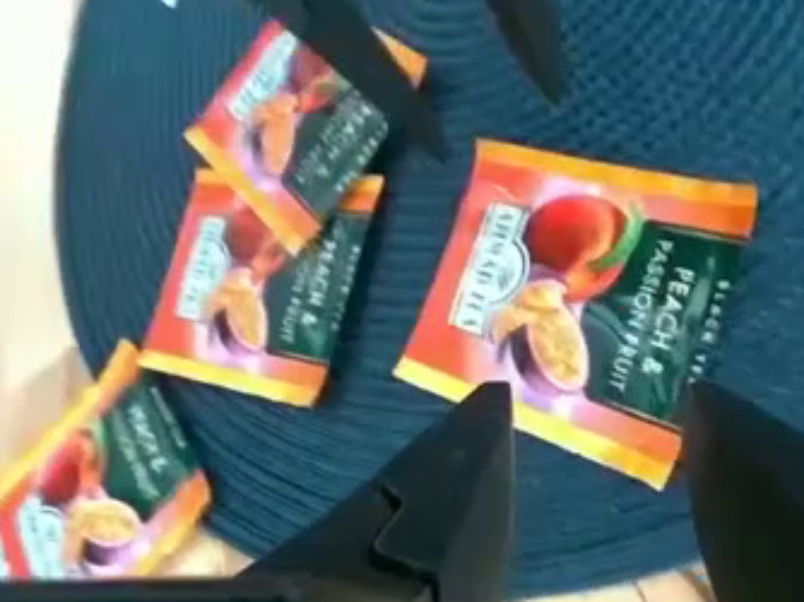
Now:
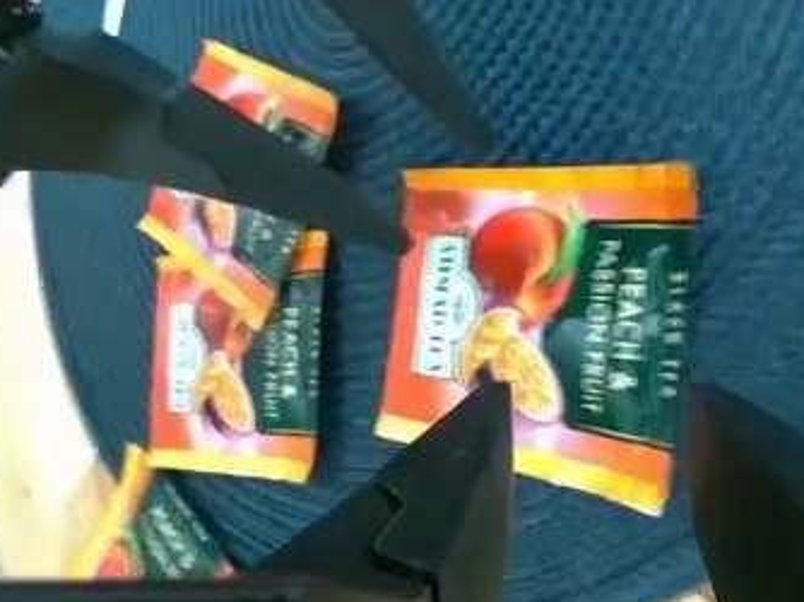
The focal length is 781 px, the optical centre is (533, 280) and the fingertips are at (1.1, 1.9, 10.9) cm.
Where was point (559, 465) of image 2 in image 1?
[574, 434]
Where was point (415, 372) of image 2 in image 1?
[448, 323]
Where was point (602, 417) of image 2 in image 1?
[625, 395]
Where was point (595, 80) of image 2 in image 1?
[678, 102]
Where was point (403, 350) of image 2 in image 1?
[439, 301]
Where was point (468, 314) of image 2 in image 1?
[513, 280]
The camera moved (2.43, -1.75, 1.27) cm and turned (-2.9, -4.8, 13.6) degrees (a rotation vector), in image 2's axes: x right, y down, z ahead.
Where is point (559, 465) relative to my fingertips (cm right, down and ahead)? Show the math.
Same point in image 1: (574, 434)
Lens distortion: small
Corrected for the turn = (574, 434) rotated by (2.9, 4.8, -13.6) degrees = (669, 373)
Parallax in x = 669 - 559 = 110 px
Pixels from centre = 669 - 533 = 136 px
Depth = (focal length * move right - pixels from centre * move ahead) / parallax = (781 * 2.43 - 136 * 1.27) / 110 = (1897.83 - 172.72) / 110 = 1725.11 / 110 = 15.7 cm
Right of the camera = (x - centre x) * depth / focal length = (559 - 533) * 15.7 / 781 = 0.5 cm
Down from the camera = (y - centre y) * depth / focal length = (465 - 280) * 15.7 / 781 = 3.7 cm
From the fingertips = (right, down, depth) - fingertips = (0.5, 3.7, 15.7) - (1.1, 1.9, 10.9) = (-0.6, 1.8, 4.8) cm
If I closed now, would that point be between the fingertips? no
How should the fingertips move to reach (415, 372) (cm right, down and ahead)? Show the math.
Same point in image 1: (448, 323)
Lens distortion: small
Corrected for the turn = (448, 323) rotated by (2.9, 4.8, -13.6) degrees = (521, 295)
Parallax in x = 521 - 415 = 106 px
Pixels from centre = 521 - 533 = -12 px
Depth = (focal length * move right - pixels from centre * move ahead) / parallax = (781 * 2.43 - (-12) * 1.27) / 106 = (1897.83 - (-15.24)) / 106 = 1913.07 / 106 = 18.0 cm
Right of the camera = (x - centre x) * depth / focal length = (415 - 533) * 18.0 / 781 = -2.7 cm
Down from the camera = (y - centre y) * depth / focal length = (372 - 280) * 18.0 / 781 = 2.1 cm
From the fingertips = (right, down, depth) - fingertips = (-2.7, 2.1, 18.0) - (1.1, 1.9, 10.9) = (-3.8, 0.2, 7.1) cm
If I closed now, would that point be between the fingertips? no
